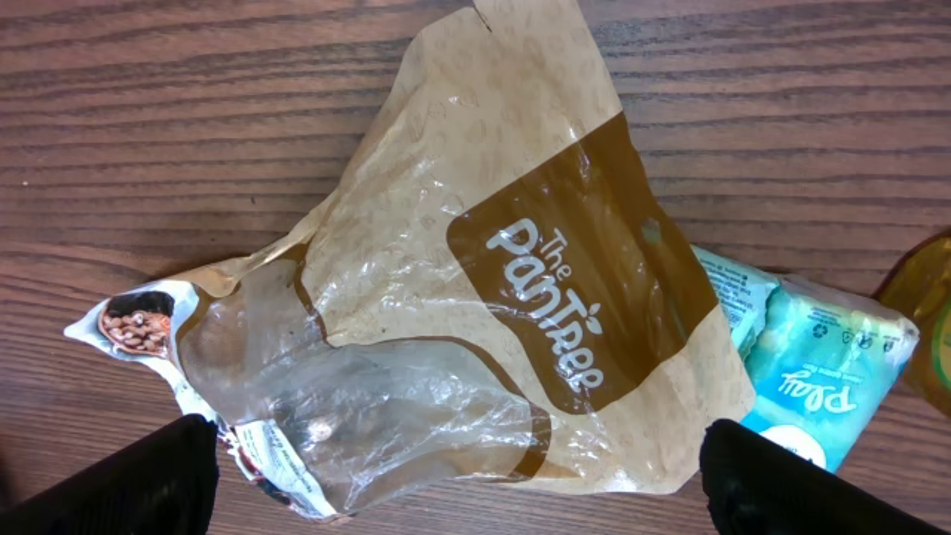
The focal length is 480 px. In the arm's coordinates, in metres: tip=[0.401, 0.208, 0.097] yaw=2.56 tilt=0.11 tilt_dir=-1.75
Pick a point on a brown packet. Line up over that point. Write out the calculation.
Brown packet: pixel (470, 333)
Spot straight below the gripper: (478, 335)
Error right in the picture ≈ -0.002 m
Error up in the picture ≈ 0.000 m
Picture right, in the arm's axes = (cos(yaw), sin(yaw)) = (cos(2.56), sin(2.56)) = (-0.836, 0.549)
Picture up, in the arm's axes = (-sin(yaw), cos(yaw)) = (-0.549, -0.836)
Move = error right × picture right + error up × picture up = -0.002 × (-0.836, 0.549) + 0.000 × (-0.549, -0.836) = (0.002, -0.001) m
Goal = tip + move = (0.401, 0.208) + (0.002, -0.001) = (0.403, 0.207) m
Distance to move = √(0.002² + (-0.001)²) = 0.002 m
Lined up already (within 0.02 m)? 0.002 < 0.02, so yes
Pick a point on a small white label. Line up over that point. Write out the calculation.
Small white label: pixel (269, 452)
Spot straight below the gripper: (478, 335)
Error right in the picture ≈ -0.082 m
Error up in the picture ≈ -0.066 m
Picture right, in the arm's axes = (cos(yaw), sin(yaw)) = (cos(2.56), sin(2.56)) = (-0.836, 0.549)
Picture up, in the arm's axes = (-sin(yaw), cos(yaw)) = (-0.549, -0.836)
Move = error right × picture right + error up × picture up = -0.082 × (-0.836, 0.549) + (-0.066) × (-0.549, -0.836) = (0.105, 0.010) m
Goal = tip + move = (0.401, 0.208) + (0.105, 0.010) = (0.506, 0.218) m
Distance to move = √(0.105² + 0.010²) = 0.105 m
Lined up already (within 0.02 m)? 0.105 ≥ 0.02, so no
